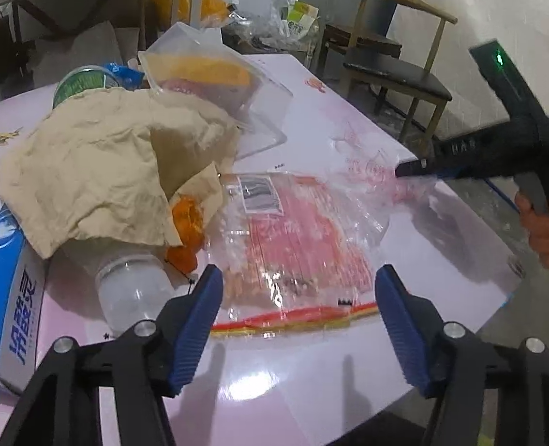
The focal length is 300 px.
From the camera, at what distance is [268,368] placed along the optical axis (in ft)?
0.477

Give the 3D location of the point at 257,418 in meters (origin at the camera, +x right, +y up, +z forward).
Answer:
(-0.010, -0.098, 0.126)

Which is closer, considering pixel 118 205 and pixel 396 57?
pixel 118 205

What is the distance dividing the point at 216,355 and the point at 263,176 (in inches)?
5.38

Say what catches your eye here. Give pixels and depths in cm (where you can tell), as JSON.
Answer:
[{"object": "pink table", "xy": [276, 396], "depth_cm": 13.5}, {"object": "crumpled beige paper bag", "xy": [111, 164], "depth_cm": 14.1}, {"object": "clear clamshell container", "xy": [208, 77]}, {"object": "clear bottle", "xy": [131, 289]}, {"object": "blue box", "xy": [0, 299]}]

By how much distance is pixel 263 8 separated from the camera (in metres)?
1.721

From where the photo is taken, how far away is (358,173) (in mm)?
285

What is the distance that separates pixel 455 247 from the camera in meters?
0.225

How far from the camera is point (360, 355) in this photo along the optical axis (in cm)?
15.5

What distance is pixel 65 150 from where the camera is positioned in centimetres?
13.7

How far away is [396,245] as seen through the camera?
0.219 meters

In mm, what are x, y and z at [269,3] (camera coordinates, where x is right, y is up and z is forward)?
(-65, 1554, 1708)

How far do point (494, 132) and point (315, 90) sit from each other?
32.6cm

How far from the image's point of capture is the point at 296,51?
132.5cm

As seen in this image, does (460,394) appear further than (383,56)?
No

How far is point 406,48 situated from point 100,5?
1.740 m

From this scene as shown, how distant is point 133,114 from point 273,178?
0.115 m

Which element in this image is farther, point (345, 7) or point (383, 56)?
point (345, 7)
